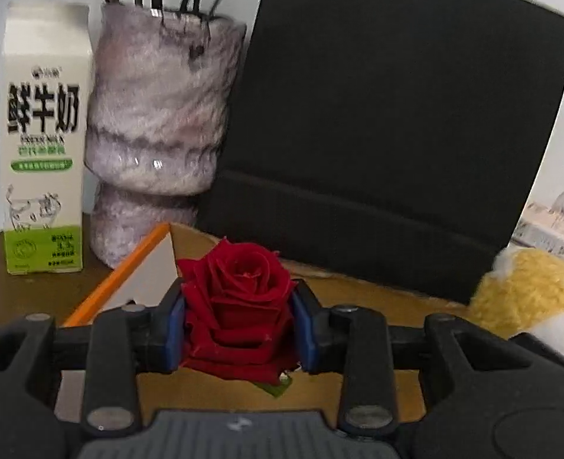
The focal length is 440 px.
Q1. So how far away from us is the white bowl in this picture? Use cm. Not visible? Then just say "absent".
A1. absent

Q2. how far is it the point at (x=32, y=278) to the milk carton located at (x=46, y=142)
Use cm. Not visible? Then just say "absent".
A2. 12.7 cm

